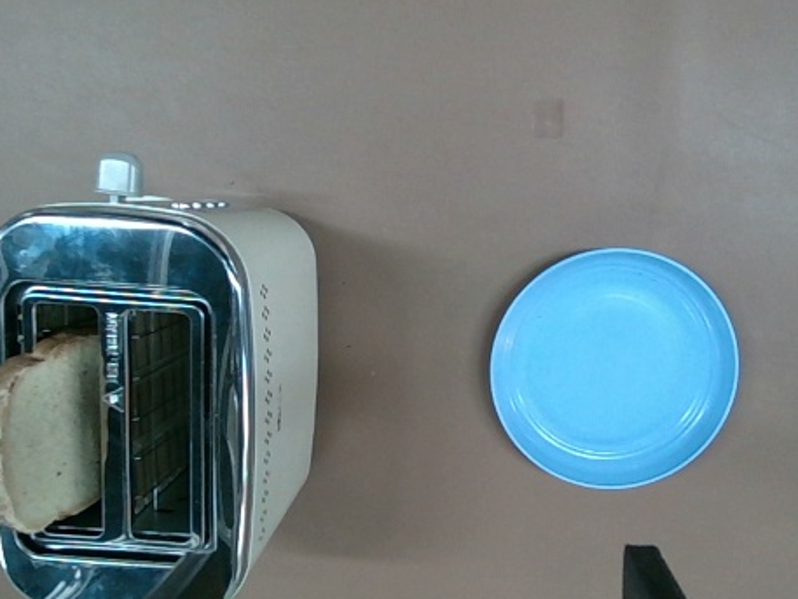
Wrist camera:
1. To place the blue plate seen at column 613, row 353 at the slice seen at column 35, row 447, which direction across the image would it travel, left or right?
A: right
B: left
B
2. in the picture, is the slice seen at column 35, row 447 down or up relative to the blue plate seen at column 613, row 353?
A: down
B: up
A
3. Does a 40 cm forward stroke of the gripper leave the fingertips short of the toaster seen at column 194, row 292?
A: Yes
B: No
B
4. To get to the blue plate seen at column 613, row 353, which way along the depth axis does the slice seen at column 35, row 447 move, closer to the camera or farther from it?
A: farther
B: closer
A
